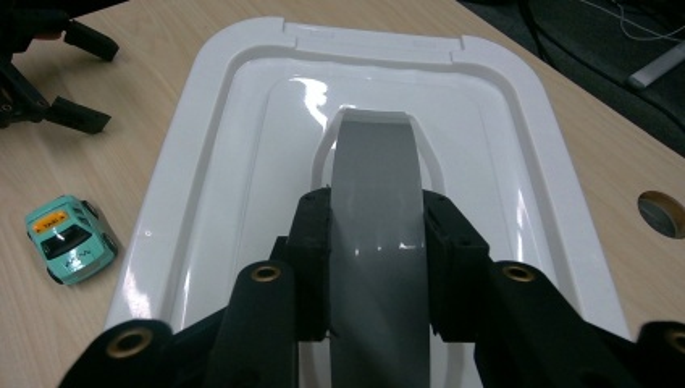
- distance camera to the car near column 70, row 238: 9 inches.
